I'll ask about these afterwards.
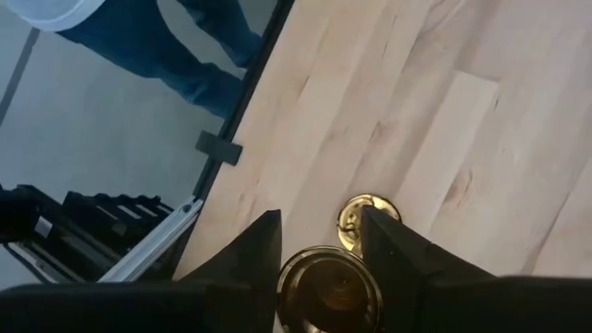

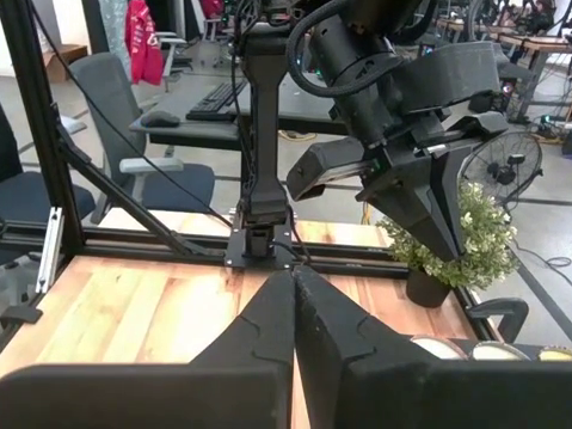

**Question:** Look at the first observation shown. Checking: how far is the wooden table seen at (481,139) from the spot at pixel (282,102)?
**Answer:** About 0.215 m.

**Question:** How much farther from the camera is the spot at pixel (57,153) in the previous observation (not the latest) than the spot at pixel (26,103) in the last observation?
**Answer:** 0.850 m.

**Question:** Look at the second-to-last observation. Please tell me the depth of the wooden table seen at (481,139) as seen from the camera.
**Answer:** About 0.295 m.

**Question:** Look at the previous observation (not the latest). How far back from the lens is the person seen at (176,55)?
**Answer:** About 0.766 m.

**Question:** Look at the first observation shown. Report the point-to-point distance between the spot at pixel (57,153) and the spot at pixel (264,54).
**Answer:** About 1.525 m.

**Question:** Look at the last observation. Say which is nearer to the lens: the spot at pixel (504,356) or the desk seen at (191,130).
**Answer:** The spot at pixel (504,356).

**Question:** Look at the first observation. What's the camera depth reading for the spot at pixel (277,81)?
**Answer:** About 0.358 m.

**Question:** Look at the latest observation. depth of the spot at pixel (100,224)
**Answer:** About 0.808 m.

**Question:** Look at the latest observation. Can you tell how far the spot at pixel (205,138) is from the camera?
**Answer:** About 1.182 m.

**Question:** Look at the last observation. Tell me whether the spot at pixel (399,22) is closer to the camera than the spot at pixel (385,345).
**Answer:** Nope.

